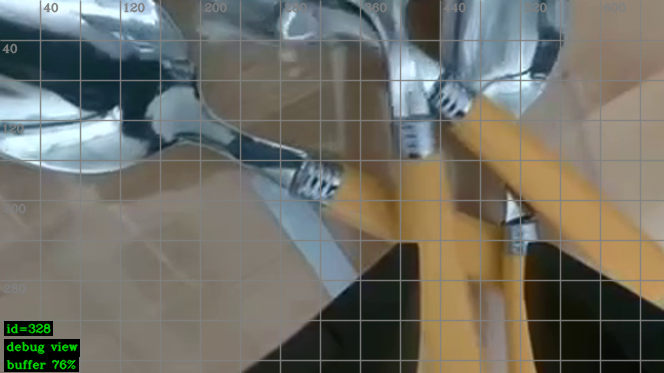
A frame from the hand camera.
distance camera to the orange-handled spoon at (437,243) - 0.15 meters
